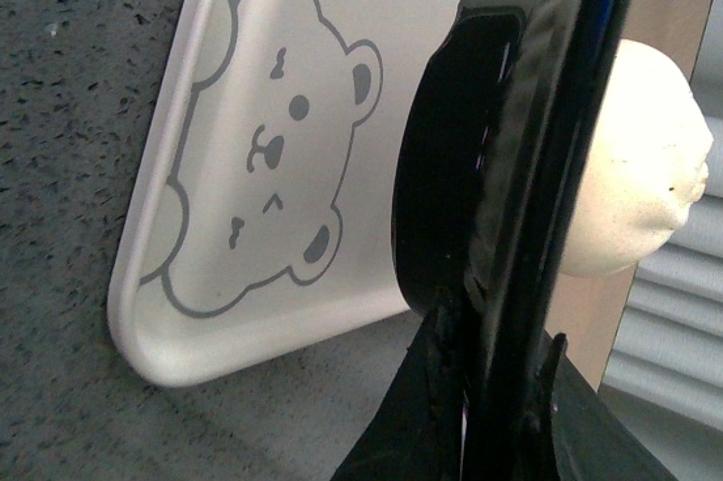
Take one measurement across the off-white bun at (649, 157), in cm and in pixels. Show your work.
Real size ≈ 4.8 cm
Opposite edges: (620, 268), (675, 64)
Apparent size = √((675 - 620)² + (268 - 64)²) = 211 px
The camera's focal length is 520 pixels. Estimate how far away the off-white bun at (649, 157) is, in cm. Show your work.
Depth = focal length · real size / apparent size = 520 · 4.8 / 211 = 11.8 cm
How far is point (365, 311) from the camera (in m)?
0.251
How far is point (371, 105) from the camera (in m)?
0.207
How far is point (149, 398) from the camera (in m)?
0.156
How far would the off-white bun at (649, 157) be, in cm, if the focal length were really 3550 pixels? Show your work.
Depth = focal length · real size / apparent size = 3550 · 4.8 / 211 = 80.8 cm
